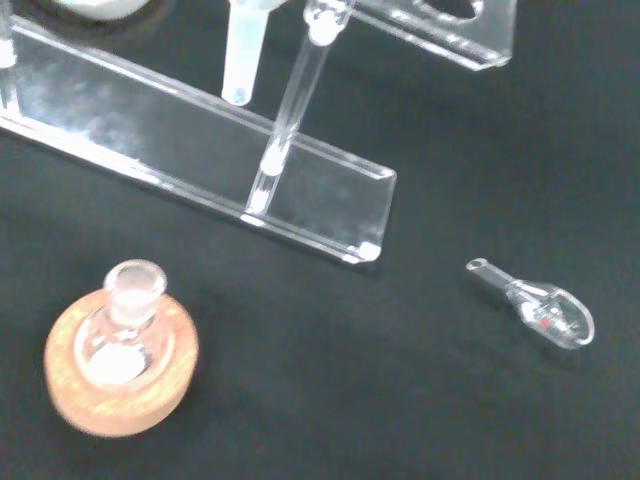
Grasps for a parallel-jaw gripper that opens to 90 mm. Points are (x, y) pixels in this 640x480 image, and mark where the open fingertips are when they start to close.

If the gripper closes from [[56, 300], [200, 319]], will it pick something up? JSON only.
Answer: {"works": true}

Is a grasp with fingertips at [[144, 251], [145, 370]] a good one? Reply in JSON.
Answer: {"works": true}

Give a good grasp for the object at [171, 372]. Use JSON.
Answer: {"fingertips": [[53, 320], [201, 321]]}

